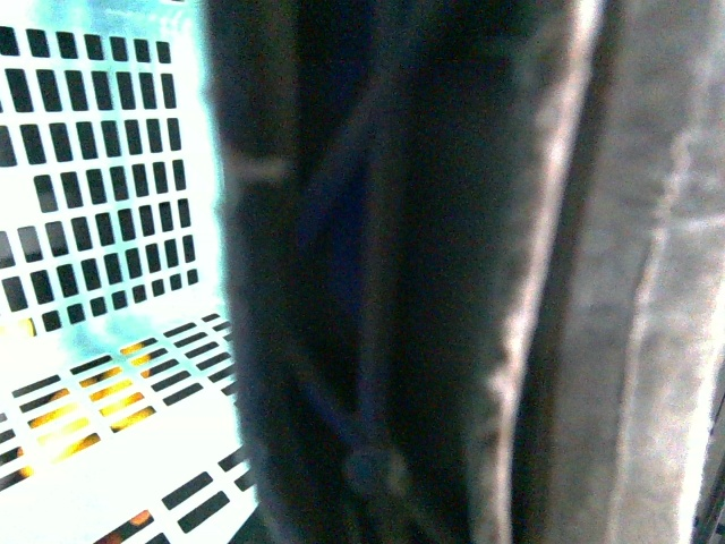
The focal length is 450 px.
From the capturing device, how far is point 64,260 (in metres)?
0.278

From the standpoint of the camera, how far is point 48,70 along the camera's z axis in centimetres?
24.1

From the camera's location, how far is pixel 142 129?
28.6cm

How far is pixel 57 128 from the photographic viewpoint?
25.3 cm

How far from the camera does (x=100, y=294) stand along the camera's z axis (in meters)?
0.298

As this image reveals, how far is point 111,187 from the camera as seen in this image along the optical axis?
285mm

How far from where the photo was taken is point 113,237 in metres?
0.295

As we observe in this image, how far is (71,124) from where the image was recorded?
0.842 feet
